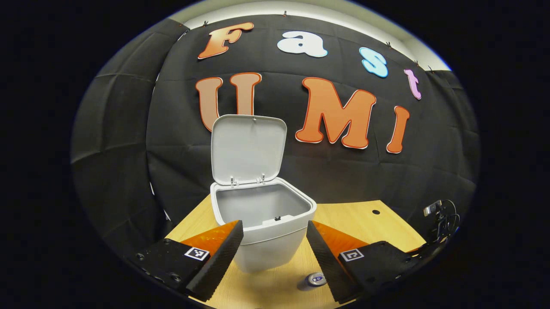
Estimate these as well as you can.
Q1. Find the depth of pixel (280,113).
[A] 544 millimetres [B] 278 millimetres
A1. A

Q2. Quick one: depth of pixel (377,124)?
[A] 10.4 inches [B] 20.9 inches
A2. B

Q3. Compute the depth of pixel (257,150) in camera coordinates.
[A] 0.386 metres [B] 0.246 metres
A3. A

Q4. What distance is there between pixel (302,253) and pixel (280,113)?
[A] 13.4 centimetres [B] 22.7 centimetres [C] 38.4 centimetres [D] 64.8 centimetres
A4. D

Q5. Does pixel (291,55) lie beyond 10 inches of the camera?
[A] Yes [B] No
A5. A

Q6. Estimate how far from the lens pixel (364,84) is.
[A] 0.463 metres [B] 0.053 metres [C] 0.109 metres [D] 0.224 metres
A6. A

